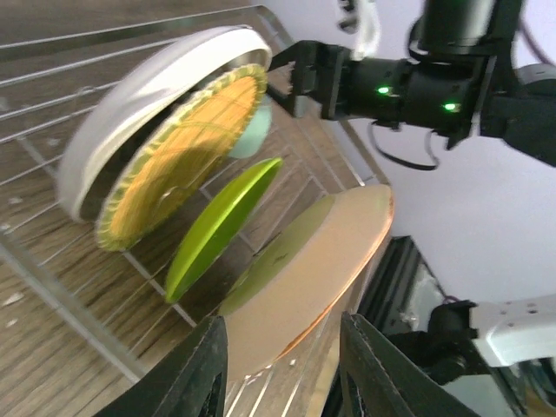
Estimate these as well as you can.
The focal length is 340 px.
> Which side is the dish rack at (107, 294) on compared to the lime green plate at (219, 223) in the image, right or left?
Left.
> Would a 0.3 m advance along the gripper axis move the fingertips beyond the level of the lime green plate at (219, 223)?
Yes.
